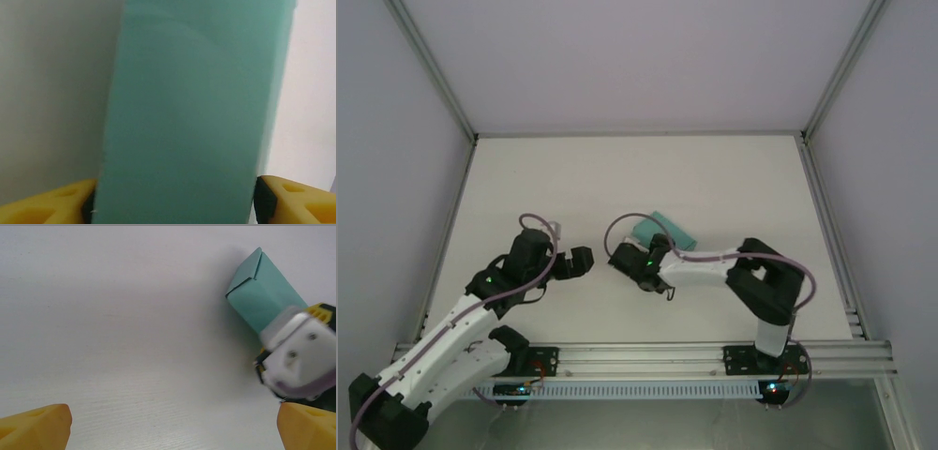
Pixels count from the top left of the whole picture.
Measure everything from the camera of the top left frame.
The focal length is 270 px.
Q1. Please state the horizontal and vertical adjustment that aligns the gripper's axis with the box near x=194, y=84. I need it in cm. Answer in a sentence.
A1. You'd go 0.3 cm to the right and 4.5 cm up.

Q2. How far away from the viewer does the box near x=194, y=84 sit? I need it in cm. Tell me briefly.
A2. Looks like 6.6 cm.

